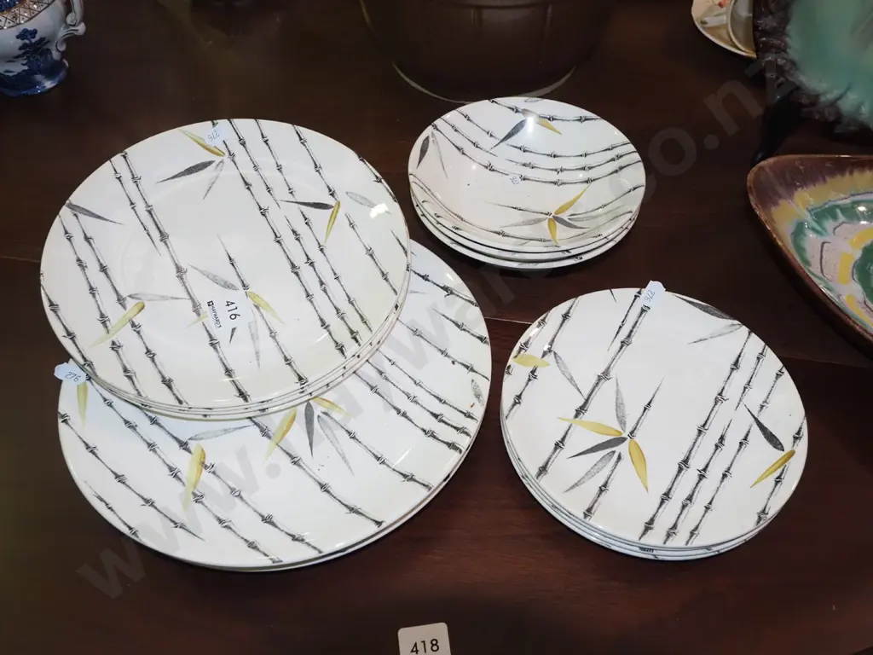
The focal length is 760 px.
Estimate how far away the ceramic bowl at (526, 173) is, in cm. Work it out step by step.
Endpoints: (408, 182), (645, 182)
Real size ≈ 17.2 cm
Apparent size = 645 − 408 = 237 px
Distance from the camera = focal length × real size ÷ apparent size = 760 × 17.2 ÷ 237 = 55.2 cm
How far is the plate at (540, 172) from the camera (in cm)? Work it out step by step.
Endpoints: (408, 183), (646, 183)
Real size ≈ 17.2 cm
Apparent size = 646 − 408 = 238 px
Distance from the camera = focal length × real size ÷ apparent size = 760 × 17.2 ÷ 238 = 54.9 cm
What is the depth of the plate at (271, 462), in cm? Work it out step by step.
Endpoints: (78, 489), (486, 326)
Real size ≈ 27.5 cm
Apparent size = √((486 − 78)² + (489 − 326)²) = 439 px
Distance from the camera = focal length × real size ÷ apparent size = 760 × 27.5 ÷ 439 = 47.6 cm
